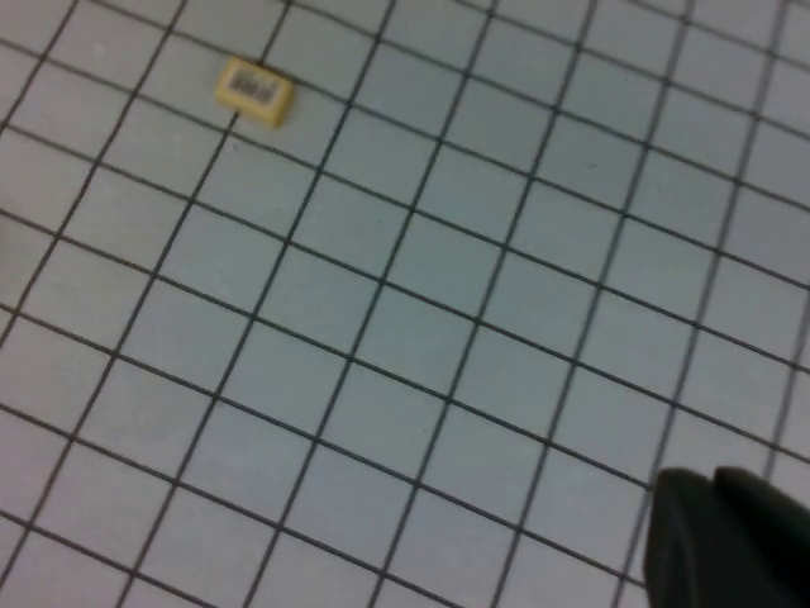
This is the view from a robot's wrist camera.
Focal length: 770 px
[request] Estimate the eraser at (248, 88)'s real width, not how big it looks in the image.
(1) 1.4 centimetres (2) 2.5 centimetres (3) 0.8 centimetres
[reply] 2
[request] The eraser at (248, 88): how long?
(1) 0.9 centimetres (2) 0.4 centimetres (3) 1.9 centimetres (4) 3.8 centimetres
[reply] 4
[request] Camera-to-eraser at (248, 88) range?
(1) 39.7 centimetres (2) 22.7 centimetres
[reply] 1
